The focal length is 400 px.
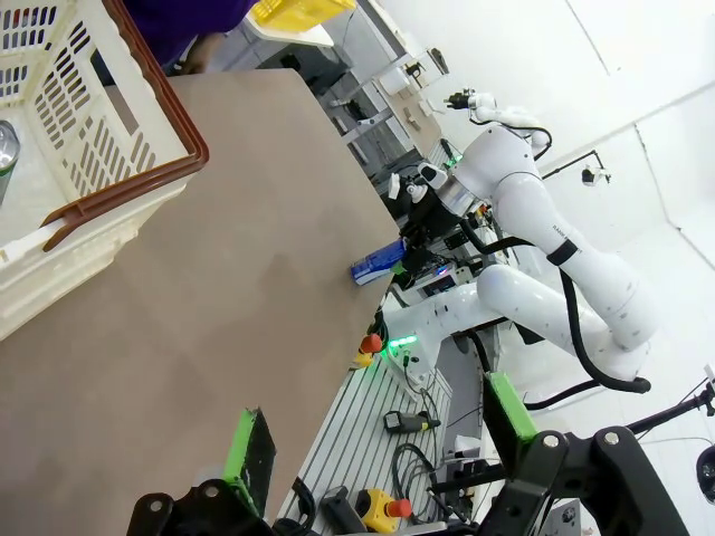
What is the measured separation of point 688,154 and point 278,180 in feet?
16.09

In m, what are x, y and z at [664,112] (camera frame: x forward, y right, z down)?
(3.270, 3.296, -1.951)

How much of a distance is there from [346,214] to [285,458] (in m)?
0.55

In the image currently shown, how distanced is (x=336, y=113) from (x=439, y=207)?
3.38 meters

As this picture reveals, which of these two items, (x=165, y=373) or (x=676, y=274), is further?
(x=676, y=274)

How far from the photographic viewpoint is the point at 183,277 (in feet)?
1.51

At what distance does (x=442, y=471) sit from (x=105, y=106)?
1.07 metres

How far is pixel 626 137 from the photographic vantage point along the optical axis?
3.60 metres

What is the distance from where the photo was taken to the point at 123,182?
21.0cm

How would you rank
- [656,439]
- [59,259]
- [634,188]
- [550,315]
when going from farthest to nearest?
[634,188] → [656,439] → [550,315] → [59,259]

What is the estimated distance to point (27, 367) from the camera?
0.27 m

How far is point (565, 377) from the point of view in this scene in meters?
3.19

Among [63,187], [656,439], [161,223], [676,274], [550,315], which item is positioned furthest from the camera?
[676,274]

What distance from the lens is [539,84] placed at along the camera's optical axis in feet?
11.91

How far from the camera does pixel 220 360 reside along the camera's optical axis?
466 millimetres

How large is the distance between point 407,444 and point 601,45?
4.38m

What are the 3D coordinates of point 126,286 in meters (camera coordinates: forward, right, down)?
(0.388, -0.259, -0.003)

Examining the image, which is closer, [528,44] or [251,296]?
[251,296]

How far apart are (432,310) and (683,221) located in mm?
4501

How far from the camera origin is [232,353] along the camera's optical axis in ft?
1.59

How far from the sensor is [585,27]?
10.202 feet

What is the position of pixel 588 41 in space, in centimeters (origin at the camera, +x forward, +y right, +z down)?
(319.2, 232.5, -257.8)

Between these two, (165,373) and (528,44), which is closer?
(165,373)
